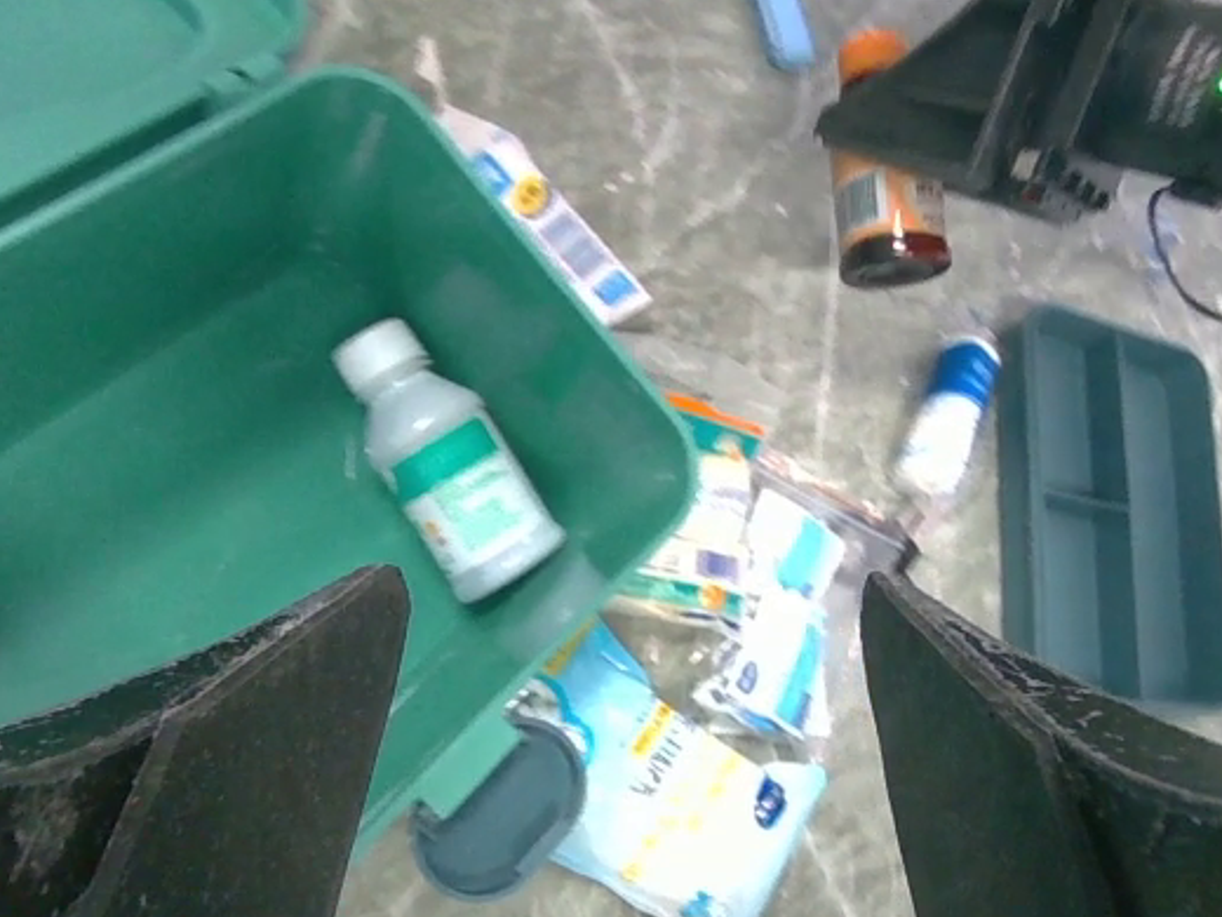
From the camera's view, to catch the white bottle at (x=464, y=490) before it topples sideways into the orange cap at (x=870, y=50), put the support on its right or left side?
(1) left
(2) right

(2) right

After a 180-degree roll of the camera about its lens axis, is the orange cap at (x=870, y=50) pictured to the right or left of the white bottle at (x=464, y=490)?
(1) left
(2) right

(1) left

